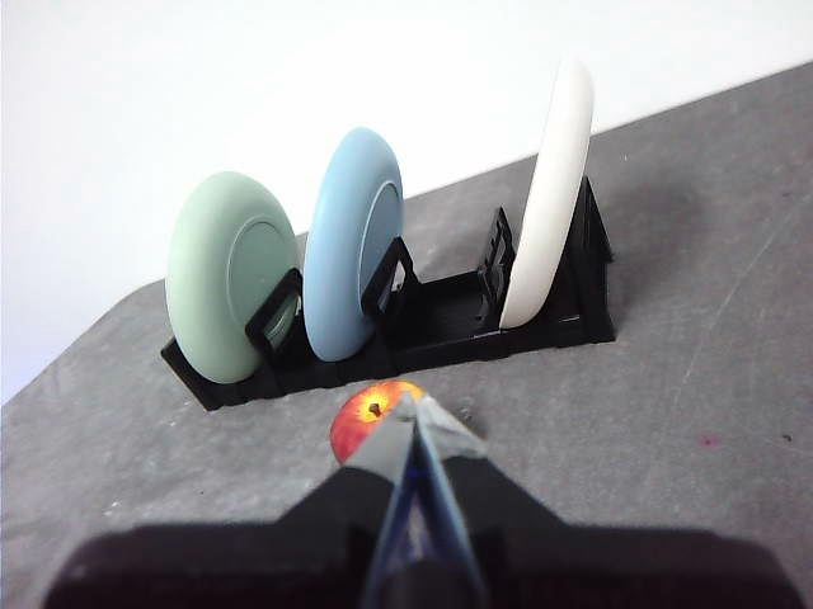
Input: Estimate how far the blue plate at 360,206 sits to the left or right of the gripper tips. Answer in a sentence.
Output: The off-center distance of the blue plate at 360,206 from the gripper centerline is 4.0 centimeters to the left.
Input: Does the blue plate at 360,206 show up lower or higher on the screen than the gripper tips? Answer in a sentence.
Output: In the photo, the blue plate at 360,206 appears higher than the gripper tips.
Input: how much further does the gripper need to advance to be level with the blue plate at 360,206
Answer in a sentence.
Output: The blue plate at 360,206 lies ahead of the gripper tips, along the gripper axis, by 29.1 centimeters.
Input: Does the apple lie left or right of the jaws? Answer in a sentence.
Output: The apple lies to the gripper's left.
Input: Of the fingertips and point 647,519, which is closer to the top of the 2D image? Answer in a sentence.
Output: The fingertips are closer to the top edge than point 647,519.
